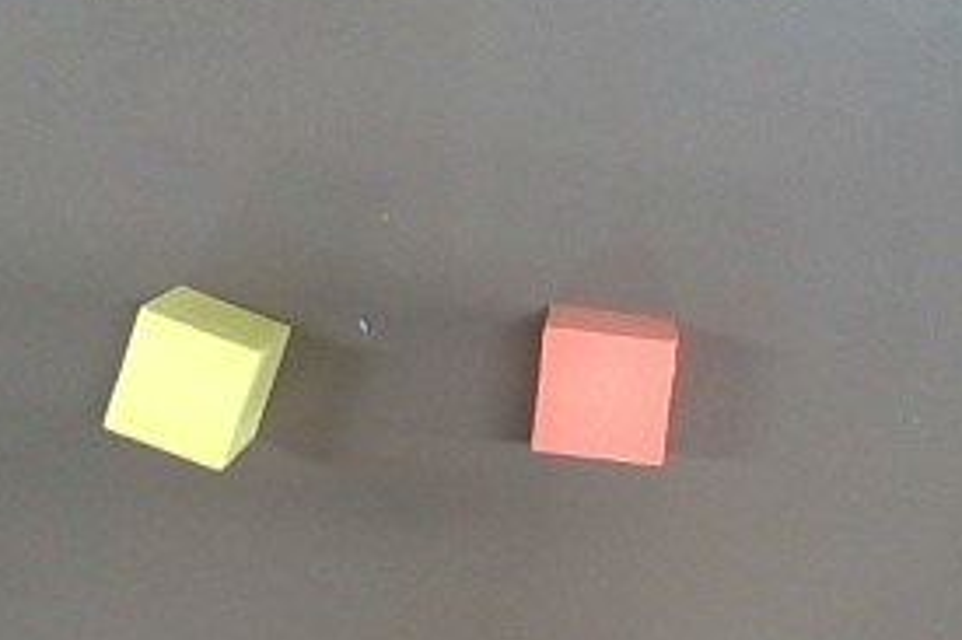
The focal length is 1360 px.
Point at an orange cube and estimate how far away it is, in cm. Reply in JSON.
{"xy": [603, 365], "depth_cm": 62.5}
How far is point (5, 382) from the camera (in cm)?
69.6
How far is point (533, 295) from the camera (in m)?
0.68
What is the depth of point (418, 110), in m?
0.66
